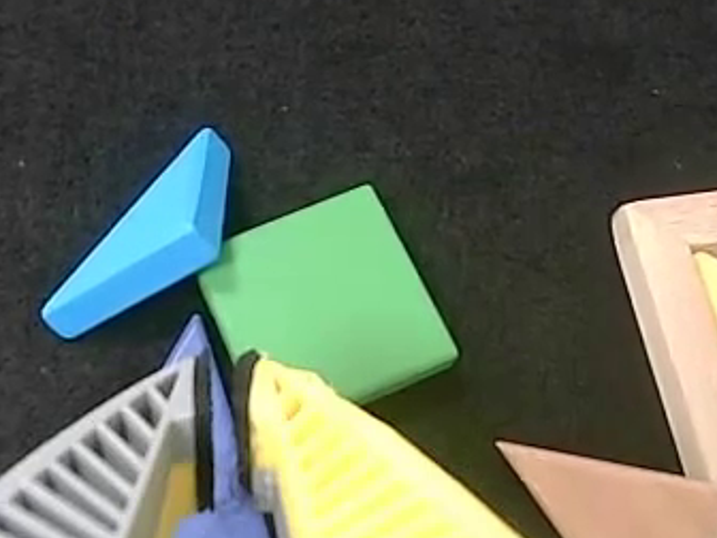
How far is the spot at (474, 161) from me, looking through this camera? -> 192 millimetres
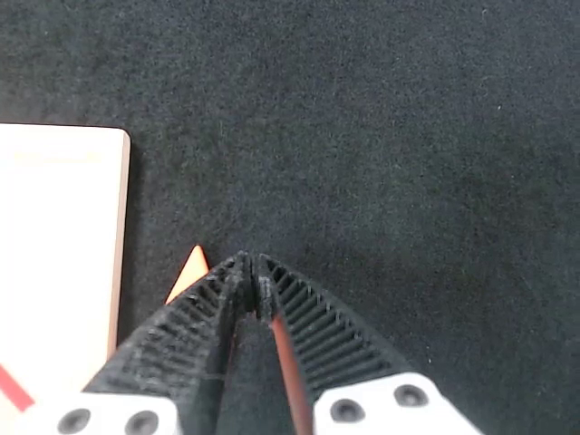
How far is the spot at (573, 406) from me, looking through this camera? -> 152 millimetres
